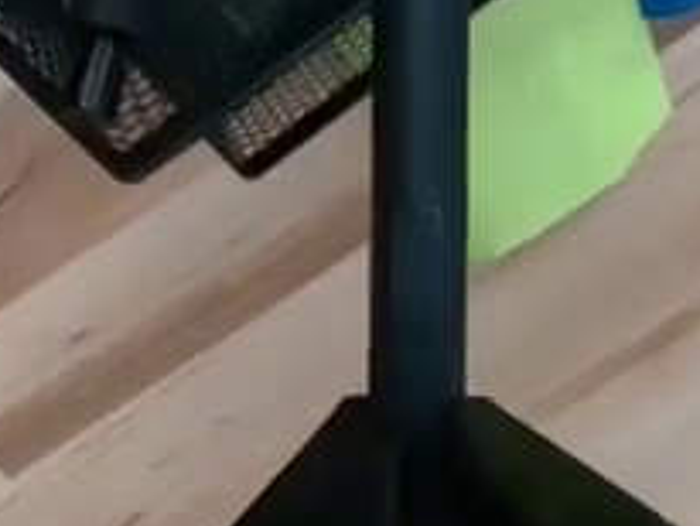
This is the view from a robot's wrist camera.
Depth reading at the dark pen at pixel <418, 151>? Use a full sentence. -> Along the camera's viewing axis, the dark pen at pixel <418, 151> is 0.101 m out.
what is distance of the spot at <39, 76> to the camera
Use a full sentence. -> The distance between the camera and the spot at <39, 76> comes out to 0.126 m.
Depth to the spot at <63, 394>, please. Use a full sentence. -> The spot at <63, 394> is at a depth of 0.273 m.
Which one's nearer, the spot at <681, 182> or the spot at <404, 278>? Use a full sentence. -> When the spot at <681, 182> and the spot at <404, 278> are compared by distance to the camera, the closer is the spot at <404, 278>.
Can you tell how far the spot at <667, 374> is from the camera? Use a full sentence. -> The range from the camera to the spot at <667, 374> is 0.343 m.
dist the dark pen at pixel <418, 151> to the spot at <63, 394>? Use a full sentence. -> Between the dark pen at pixel <418, 151> and the spot at <63, 394>, the distance is 0.193 m.
Distance from camera to the spot at <107, 312>: does it exceed 0.42 m? -> No
